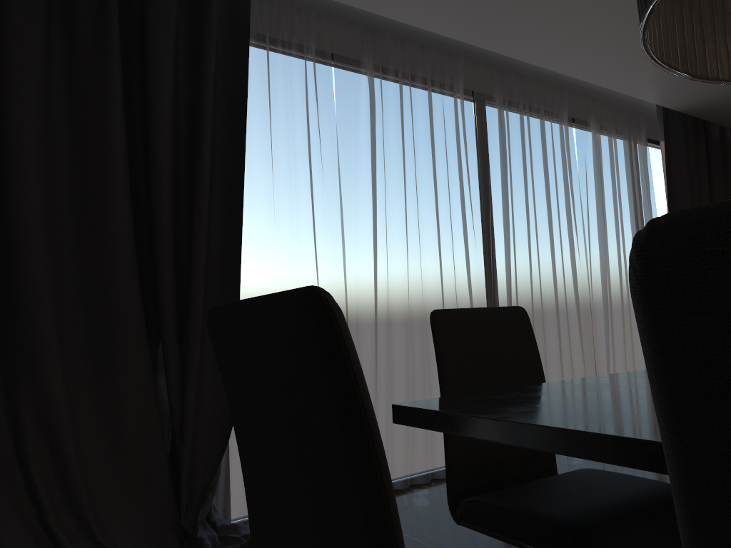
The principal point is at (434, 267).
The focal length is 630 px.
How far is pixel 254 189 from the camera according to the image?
10.4 ft

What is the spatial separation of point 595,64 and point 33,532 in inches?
147

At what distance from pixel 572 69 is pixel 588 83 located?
2.76 feet

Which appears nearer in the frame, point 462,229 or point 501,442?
point 501,442

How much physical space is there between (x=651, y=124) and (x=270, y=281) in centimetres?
411

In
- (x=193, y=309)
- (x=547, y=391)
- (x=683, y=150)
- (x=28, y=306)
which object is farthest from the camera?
(x=683, y=150)

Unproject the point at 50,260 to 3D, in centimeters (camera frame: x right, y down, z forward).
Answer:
(-146, -3, 239)

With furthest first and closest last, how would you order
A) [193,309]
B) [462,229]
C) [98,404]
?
[462,229] → [193,309] → [98,404]

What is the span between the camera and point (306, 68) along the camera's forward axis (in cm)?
338

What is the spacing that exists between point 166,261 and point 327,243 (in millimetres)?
905

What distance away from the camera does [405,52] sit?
3.91 meters

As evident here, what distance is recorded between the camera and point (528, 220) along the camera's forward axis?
4404mm

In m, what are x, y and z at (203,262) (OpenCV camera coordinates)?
(-1.01, -0.02, 2.74)

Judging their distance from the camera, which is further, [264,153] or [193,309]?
[264,153]

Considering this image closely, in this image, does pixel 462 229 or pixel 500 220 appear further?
pixel 500 220

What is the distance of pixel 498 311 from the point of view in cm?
192

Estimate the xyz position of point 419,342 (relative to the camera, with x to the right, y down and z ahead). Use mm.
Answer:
(-90, 440, 3713)

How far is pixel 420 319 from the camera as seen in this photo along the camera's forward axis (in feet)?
12.2

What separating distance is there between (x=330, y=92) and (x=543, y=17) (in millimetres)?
1218

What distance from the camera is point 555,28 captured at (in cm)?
345

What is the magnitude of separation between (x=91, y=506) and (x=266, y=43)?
2.27 m

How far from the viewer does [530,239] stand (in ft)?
14.7

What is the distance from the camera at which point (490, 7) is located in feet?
10.4
